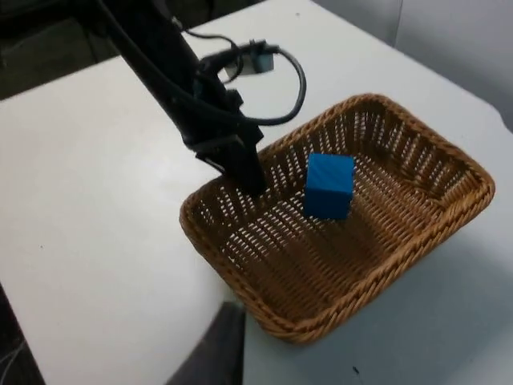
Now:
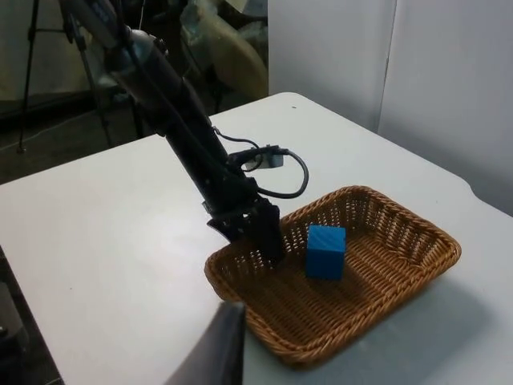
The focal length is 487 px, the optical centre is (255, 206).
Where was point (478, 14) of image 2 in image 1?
out of view
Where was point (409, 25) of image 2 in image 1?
out of view
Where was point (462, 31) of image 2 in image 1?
out of view
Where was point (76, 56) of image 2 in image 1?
out of view
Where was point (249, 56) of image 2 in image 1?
out of view
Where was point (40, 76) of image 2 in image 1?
out of view
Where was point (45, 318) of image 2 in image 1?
[17, 290]
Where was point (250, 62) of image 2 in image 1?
out of view
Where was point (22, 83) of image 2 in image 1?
out of view
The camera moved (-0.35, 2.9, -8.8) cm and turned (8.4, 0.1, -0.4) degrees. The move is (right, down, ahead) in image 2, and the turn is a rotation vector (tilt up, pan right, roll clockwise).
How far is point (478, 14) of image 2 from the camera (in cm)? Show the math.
Match in image 1: out of view, so can't triangulate
Estimated depth ≈ 78.8 cm
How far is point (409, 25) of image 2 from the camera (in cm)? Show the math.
Match in image 1: out of view, so can't triangulate
Estimated depth ≈ 90.7 cm
